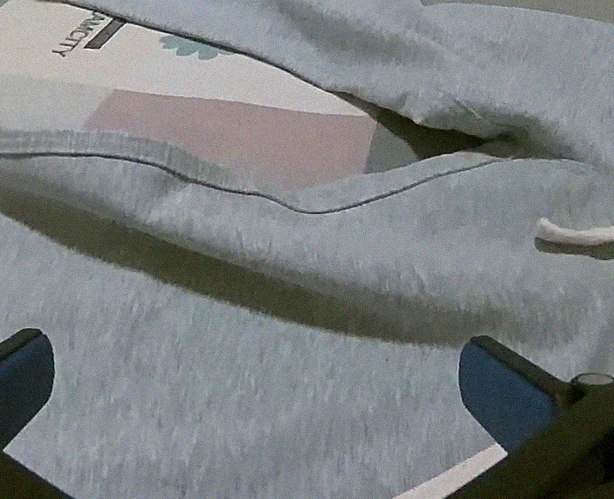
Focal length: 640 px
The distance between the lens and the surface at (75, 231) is 12.0 inches.
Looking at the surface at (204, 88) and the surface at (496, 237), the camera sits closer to the surface at (496, 237).
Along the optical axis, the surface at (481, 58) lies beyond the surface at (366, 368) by 4.4 inches.
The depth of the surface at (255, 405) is 9.5 inches.
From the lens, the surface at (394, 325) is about 10.2 inches away.
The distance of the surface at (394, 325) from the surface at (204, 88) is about 8.5 inches.
